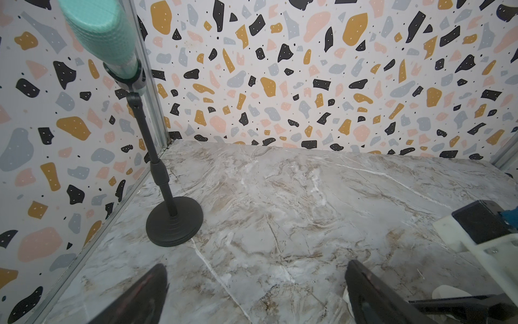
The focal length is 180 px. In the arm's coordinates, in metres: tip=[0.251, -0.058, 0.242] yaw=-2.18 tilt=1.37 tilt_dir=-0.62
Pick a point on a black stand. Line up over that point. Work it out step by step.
Black stand: at (175, 219)
Going straight down, the gripper lands: below the picture
Offset right in the picture: about -0.153 m
Offset up in the picture: about 0.198 m
Picture right, in the arm's axes = (cos(yaw), sin(yaw)) = (cos(-2.18), sin(-2.18)) = (-0.572, -0.820)
Picture up, in the arm's axes = (-sin(yaw), cos(yaw)) = (0.820, -0.572)
Move = offset right * picture right + offset up * picture up = -0.153 * (-0.572, -0.820) + 0.198 * (0.820, -0.572) = (0.250, 0.012) m
Goal = tip + move = (0.251, -0.058) + (0.250, 0.012) = (0.501, -0.046) m
Length of the move = sqrt(0.250^2 + 0.012^2) = 0.250 m
Lined up before the move (within 0.02 m)? 0.250 >= 0.02, so no
